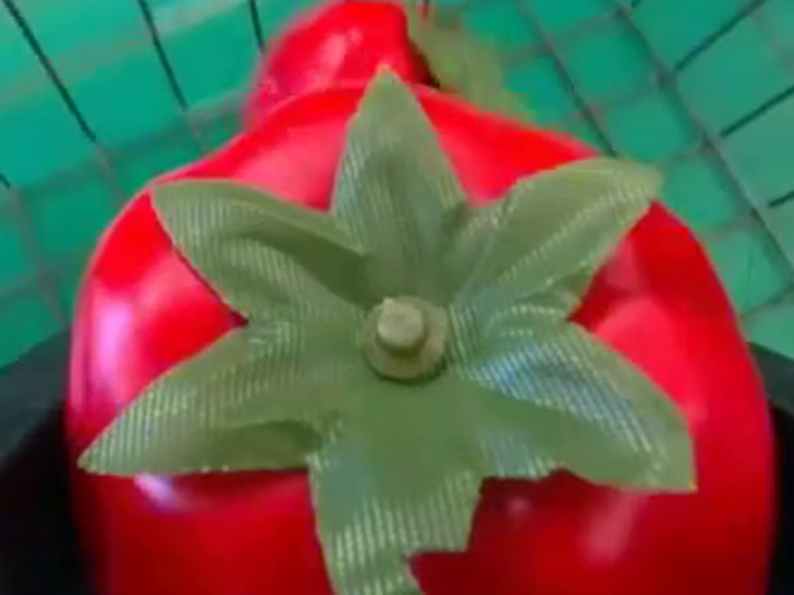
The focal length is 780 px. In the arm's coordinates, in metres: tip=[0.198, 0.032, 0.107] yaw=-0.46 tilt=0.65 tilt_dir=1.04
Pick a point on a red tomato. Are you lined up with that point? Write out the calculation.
Red tomato: at (414, 357)
Going straight down, the gripper lands at: (384, 321)
Offset right in the image ~ -0.004 m
Offset up in the image ~ -0.008 m
Image right, in the arm's axes = (cos(yaw), sin(yaw)) = (cos(-0.46), sin(-0.46)) = (0.896, -0.444)
Image up, in the arm's axes = (-sin(yaw), cos(yaw)) = (0.444, 0.896)
Move = offset right * image right + offset up * image up = -0.004 * (0.896, -0.444) + (-0.008) * (0.444, 0.896) = (-0.007, -0.005) m
New position = tip + move = (0.198, 0.032) + (-0.007, -0.005) = (0.191, 0.027) m
Length of the move = sqrt((-0.007)**2 + (-0.005)**2) = 0.009 m
Lined up (within 0.02 m)? 0.009 < 0.02, so yes
